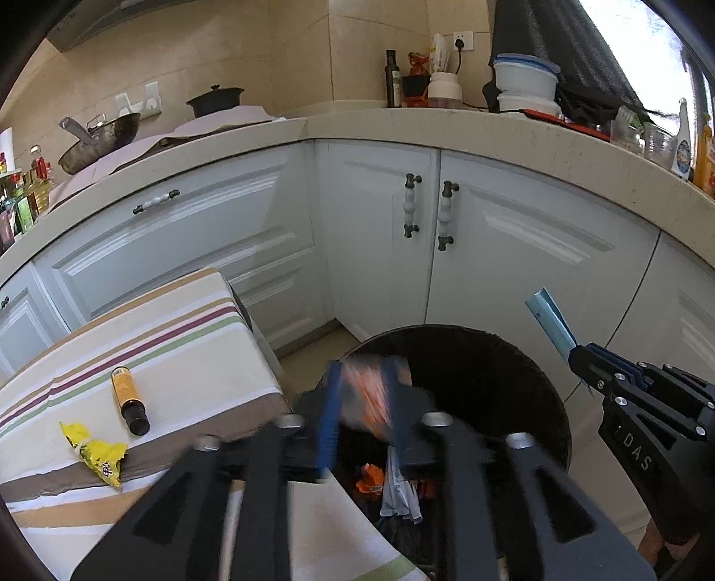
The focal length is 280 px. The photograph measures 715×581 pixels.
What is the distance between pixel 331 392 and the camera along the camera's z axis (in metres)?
0.098

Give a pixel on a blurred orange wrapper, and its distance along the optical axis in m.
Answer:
(371, 393), 0.129 m

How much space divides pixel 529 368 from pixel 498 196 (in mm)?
234

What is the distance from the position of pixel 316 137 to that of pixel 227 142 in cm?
21.8

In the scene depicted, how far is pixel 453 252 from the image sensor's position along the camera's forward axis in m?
0.446

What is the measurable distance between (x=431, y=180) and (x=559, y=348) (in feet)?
1.139

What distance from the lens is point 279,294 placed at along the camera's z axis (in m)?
0.811

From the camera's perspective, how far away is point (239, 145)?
1.665ft

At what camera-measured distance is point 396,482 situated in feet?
0.989

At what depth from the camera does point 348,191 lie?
0.610 meters

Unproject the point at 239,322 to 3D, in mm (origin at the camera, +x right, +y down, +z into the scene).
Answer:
(-118, 22, 244)

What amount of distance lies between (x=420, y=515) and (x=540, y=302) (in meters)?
0.293

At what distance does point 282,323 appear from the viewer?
873mm

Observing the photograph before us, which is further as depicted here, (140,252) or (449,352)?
(140,252)

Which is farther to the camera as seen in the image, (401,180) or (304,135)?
(304,135)

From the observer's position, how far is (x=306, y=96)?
0.732 m

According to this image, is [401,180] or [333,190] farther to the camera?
[333,190]

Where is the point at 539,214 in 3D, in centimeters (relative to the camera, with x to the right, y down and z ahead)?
(23.2, -11.2, 29.1)
